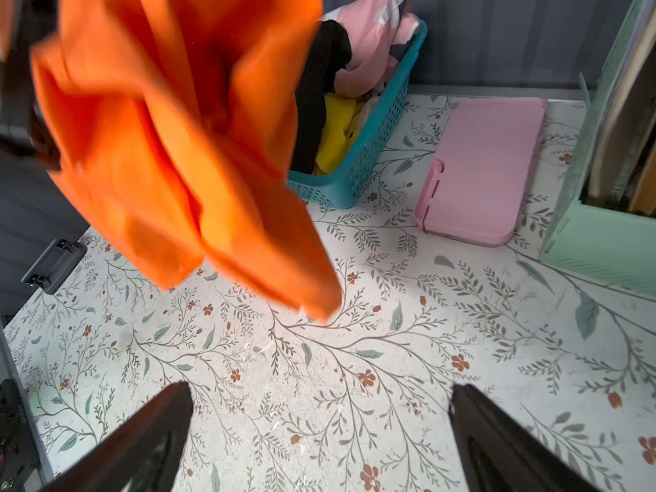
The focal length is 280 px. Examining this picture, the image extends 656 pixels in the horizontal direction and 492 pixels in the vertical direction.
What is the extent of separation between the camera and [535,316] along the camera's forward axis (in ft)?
0.849

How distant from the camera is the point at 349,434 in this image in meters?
0.275

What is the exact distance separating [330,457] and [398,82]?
376 mm

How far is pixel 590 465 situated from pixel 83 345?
65.9 centimetres

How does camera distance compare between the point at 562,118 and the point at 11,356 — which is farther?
the point at 11,356

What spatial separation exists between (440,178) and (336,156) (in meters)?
0.135

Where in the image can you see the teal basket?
(371, 140)

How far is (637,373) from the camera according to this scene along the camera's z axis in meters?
0.219

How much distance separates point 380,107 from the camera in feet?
0.996

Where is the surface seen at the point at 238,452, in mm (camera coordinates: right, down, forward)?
(-98, 210, 303)

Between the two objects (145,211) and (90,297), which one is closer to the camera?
(145,211)

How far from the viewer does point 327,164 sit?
0.302 meters

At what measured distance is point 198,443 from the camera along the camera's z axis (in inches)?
12.68

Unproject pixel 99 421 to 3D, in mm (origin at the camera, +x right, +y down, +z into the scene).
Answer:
(-318, 227, 381)

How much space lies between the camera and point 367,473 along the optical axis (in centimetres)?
25.6

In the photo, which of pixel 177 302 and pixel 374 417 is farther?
pixel 177 302

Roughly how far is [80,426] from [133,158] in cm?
46.0

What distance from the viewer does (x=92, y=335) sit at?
0.463m
